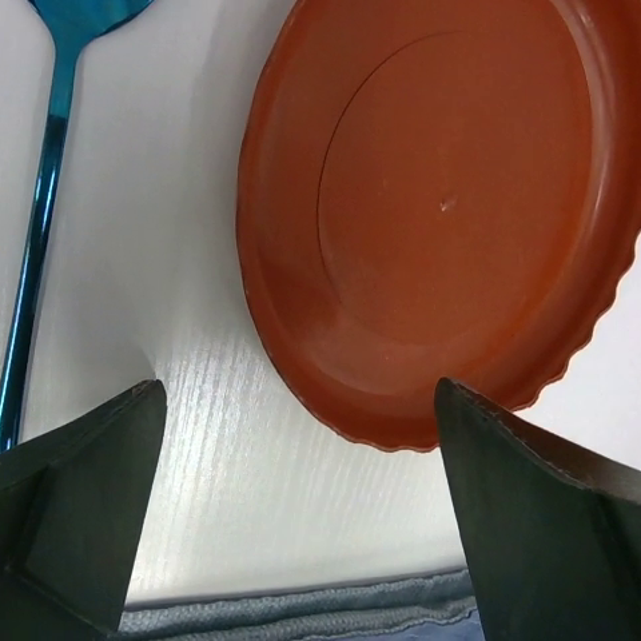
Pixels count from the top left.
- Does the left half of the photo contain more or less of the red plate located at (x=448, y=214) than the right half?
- Less.
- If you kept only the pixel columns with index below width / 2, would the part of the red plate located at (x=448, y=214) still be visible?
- No.
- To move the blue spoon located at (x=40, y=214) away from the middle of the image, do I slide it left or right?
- Left.
